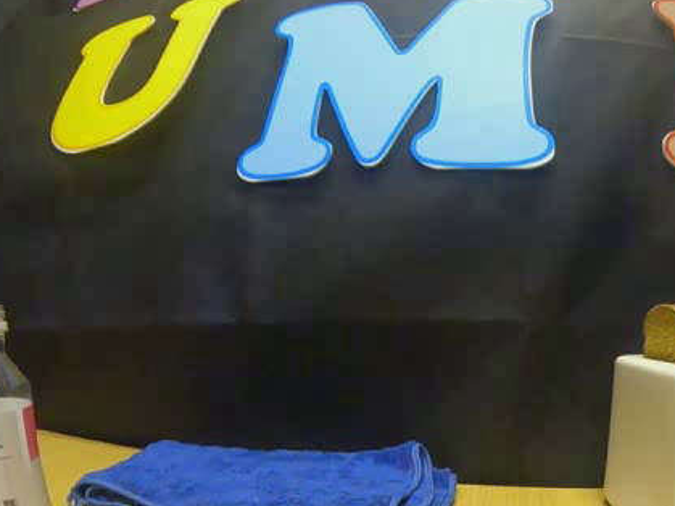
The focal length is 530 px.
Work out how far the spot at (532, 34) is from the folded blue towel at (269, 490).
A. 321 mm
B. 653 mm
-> B.
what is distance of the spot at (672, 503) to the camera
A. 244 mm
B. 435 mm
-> A.
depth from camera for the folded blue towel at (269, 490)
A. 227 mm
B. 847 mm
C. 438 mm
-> C.
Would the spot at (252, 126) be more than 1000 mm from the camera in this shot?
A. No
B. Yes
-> A.
